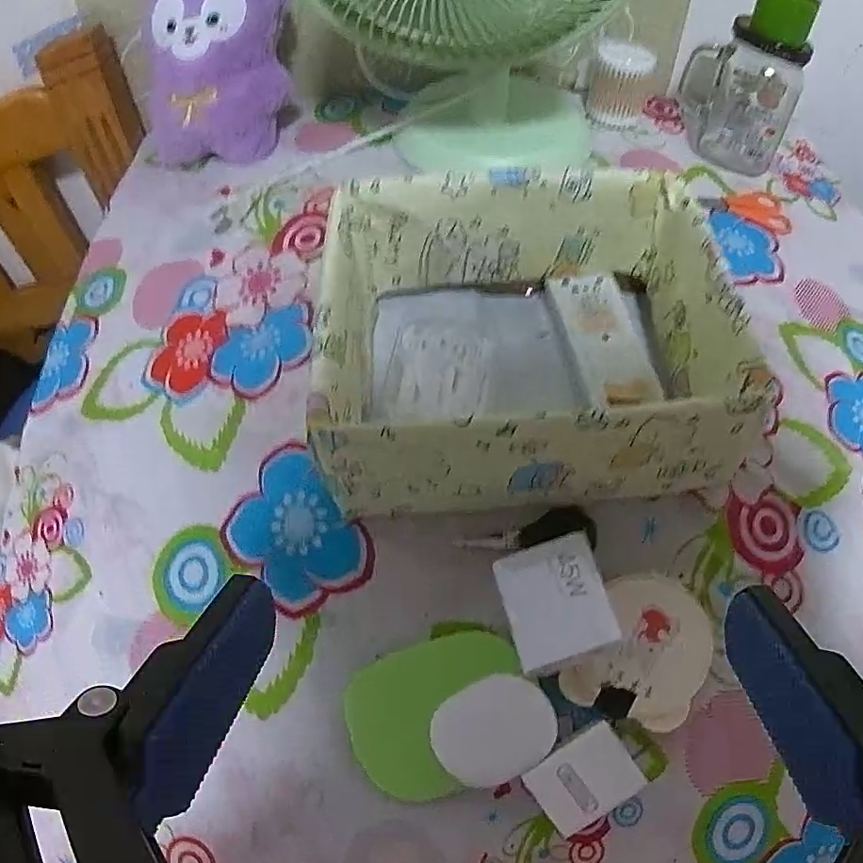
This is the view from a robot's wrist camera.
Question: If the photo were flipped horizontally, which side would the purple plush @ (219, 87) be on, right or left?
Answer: Right.

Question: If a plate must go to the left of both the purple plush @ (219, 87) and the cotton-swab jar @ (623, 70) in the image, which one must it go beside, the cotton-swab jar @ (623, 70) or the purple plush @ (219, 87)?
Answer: The purple plush.

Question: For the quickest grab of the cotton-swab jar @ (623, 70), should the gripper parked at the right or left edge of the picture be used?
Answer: Right.

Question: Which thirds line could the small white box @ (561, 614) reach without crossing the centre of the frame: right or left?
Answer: Right.

